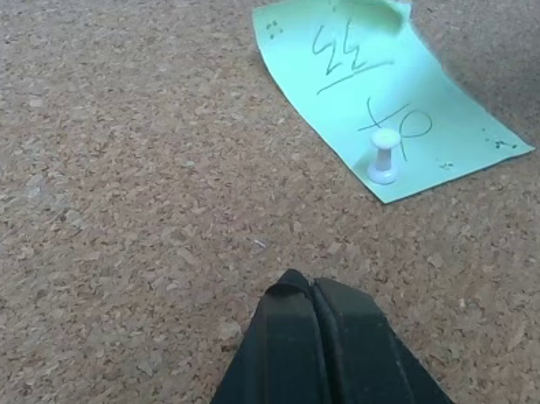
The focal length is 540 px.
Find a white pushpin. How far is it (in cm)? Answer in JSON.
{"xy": [386, 139], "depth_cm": 12.5}
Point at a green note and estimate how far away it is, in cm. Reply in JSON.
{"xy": [343, 53], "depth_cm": 16.2}
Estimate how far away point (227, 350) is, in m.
0.100
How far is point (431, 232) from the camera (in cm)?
12.3
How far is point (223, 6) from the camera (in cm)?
18.3
